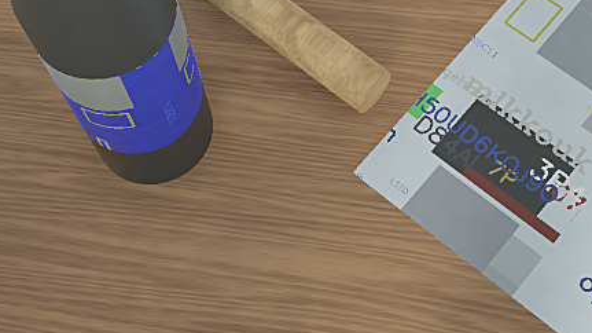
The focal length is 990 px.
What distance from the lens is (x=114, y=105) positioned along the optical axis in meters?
0.402

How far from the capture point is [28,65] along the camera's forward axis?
0.516 meters

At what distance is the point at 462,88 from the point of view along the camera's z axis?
498 mm

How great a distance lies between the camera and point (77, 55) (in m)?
0.363

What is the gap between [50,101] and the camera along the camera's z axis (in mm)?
507

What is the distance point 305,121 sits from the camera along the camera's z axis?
49.6 cm
